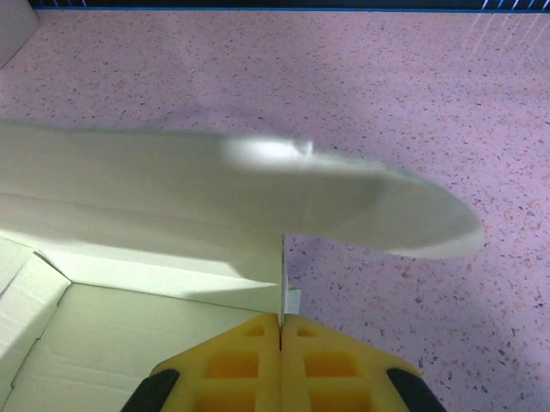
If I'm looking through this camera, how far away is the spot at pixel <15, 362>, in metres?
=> About 0.181 m
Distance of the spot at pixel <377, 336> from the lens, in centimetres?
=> About 19.6 cm
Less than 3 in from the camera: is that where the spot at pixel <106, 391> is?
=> No
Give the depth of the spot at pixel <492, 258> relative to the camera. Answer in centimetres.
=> About 22.2 cm
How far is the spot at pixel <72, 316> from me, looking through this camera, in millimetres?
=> About 201 mm
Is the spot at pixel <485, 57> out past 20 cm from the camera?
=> Yes
